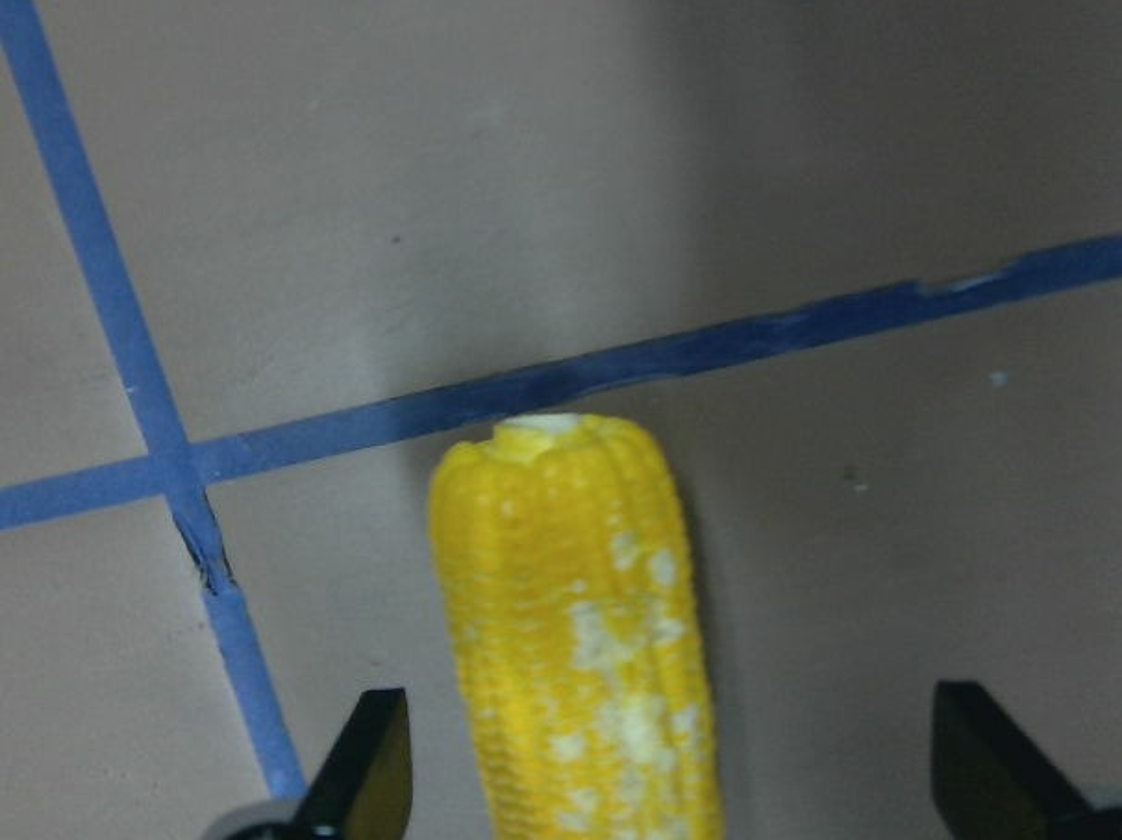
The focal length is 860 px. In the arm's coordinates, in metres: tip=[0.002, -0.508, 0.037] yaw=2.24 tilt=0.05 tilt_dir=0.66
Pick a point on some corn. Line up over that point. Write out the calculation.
Corn: at (558, 530)
Where the gripper would land: (662, 691)
Error right in the image ≈ -0.019 m
Error up in the image ≈ 0.033 m
Image right, in the arm's axes = (cos(yaw), sin(yaw)) = (cos(2.24), sin(2.24)) = (-0.620, 0.784)
Image up, in the arm's axes = (-sin(yaw), cos(yaw)) = (-0.784, -0.620)
Move = error right × image right + error up × image up = -0.019 × (-0.620, 0.784) + 0.033 × (-0.784, -0.620) = (-0.014, -0.035) m
New position = tip + move = (0.002, -0.508) + (-0.014, -0.035) = (-0.012, -0.543) m
Length of the move = √((-0.014)² + (-0.035)²) = 0.038 m
Lined up before the move (within 0.02 m)? 0.038 ≥ 0.02, so no
